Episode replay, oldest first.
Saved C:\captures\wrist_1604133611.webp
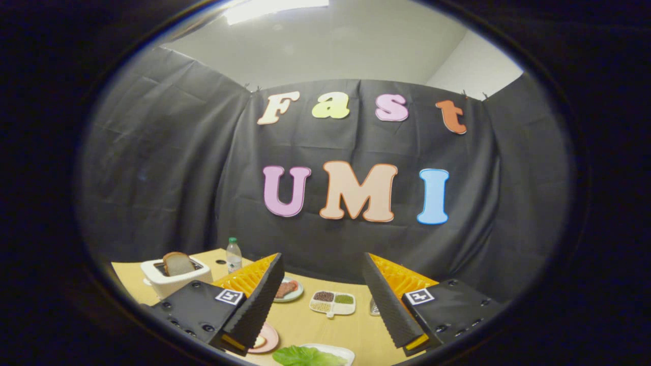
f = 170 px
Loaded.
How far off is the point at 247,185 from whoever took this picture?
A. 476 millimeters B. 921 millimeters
B
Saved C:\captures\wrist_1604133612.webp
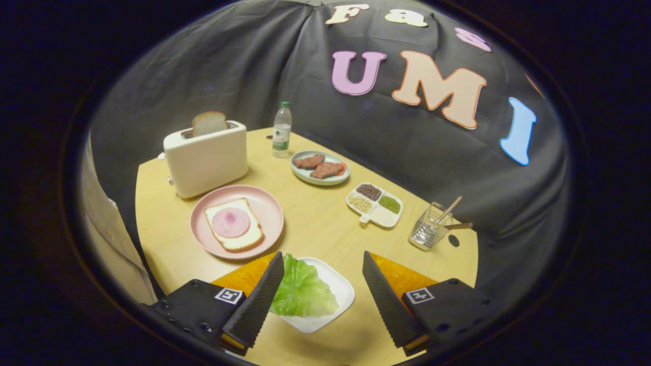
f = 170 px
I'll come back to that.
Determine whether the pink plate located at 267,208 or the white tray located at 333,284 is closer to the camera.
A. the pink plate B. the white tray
B
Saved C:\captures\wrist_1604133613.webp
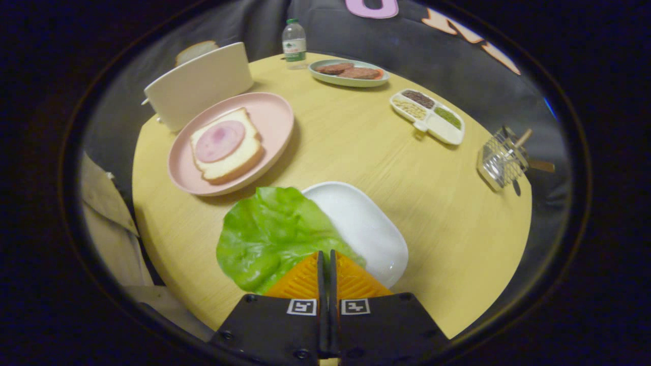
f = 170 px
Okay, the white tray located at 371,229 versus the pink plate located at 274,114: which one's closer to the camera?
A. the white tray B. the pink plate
A
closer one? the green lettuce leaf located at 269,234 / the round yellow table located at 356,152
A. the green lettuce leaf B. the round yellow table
A
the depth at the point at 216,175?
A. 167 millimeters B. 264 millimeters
A
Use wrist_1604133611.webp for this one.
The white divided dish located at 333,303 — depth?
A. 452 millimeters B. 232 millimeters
A
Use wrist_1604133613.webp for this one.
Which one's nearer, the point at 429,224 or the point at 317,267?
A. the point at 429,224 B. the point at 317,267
B
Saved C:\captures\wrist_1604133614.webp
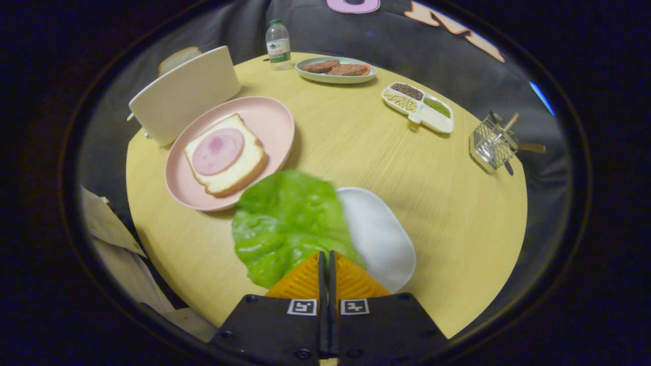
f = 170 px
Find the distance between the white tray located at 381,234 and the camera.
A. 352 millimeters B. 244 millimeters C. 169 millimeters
C
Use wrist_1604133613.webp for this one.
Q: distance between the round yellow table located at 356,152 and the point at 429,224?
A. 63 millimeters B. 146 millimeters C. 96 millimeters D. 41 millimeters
B
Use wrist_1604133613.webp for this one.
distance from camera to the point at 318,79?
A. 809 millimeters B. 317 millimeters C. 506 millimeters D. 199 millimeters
B
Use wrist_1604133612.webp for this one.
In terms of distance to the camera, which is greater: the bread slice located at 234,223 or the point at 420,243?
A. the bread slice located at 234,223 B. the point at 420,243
B
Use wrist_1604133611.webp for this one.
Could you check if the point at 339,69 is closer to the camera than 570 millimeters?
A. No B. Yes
A
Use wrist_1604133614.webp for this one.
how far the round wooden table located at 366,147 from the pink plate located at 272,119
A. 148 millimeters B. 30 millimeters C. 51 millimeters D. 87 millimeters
A
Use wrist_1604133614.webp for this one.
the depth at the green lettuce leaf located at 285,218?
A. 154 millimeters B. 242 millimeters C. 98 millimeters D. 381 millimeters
A
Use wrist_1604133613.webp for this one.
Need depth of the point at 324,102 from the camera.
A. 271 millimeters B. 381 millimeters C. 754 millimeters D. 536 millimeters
A
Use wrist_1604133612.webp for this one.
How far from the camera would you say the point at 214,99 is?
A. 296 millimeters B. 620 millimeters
B
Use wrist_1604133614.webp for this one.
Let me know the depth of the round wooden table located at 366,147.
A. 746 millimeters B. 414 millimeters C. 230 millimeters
C
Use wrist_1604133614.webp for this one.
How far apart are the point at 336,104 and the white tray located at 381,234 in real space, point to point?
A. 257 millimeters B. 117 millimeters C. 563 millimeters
A
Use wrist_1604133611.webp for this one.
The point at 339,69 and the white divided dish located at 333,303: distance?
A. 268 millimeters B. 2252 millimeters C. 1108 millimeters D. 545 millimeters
B
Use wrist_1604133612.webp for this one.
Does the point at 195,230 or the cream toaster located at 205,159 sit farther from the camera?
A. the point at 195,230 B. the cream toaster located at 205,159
B
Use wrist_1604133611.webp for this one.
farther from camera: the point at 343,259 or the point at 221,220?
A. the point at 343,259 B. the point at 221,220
B
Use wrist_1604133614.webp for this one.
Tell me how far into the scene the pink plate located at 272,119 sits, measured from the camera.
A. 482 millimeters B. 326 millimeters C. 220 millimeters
C
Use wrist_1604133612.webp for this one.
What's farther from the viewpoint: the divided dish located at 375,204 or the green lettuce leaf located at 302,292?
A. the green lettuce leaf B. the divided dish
B
